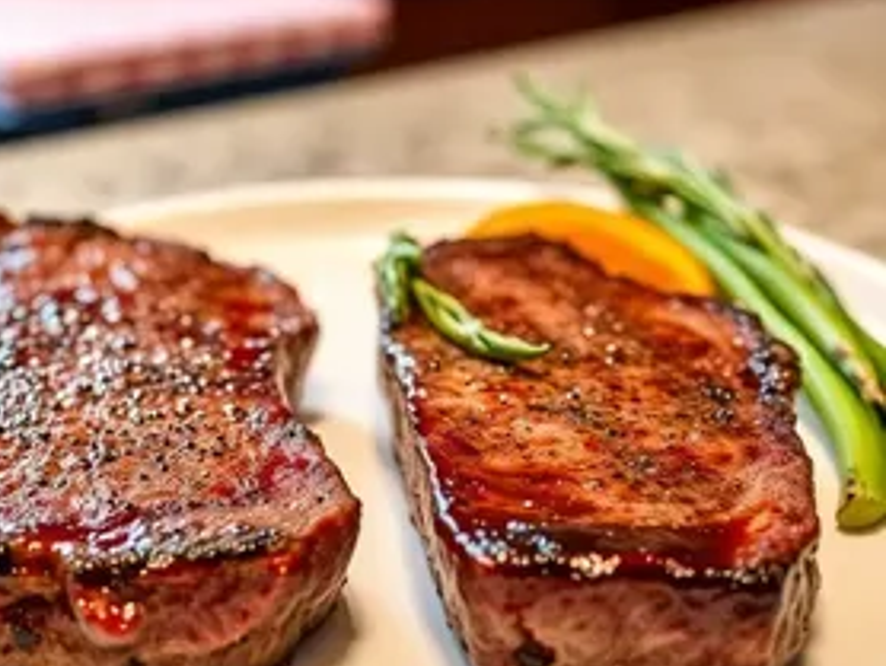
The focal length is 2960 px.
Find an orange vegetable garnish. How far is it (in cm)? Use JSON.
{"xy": [603, 243], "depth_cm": 71.2}
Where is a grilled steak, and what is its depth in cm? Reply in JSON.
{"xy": [90, 454], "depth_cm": 60.9}
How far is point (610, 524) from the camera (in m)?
0.588
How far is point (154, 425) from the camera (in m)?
0.617
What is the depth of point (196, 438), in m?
0.614
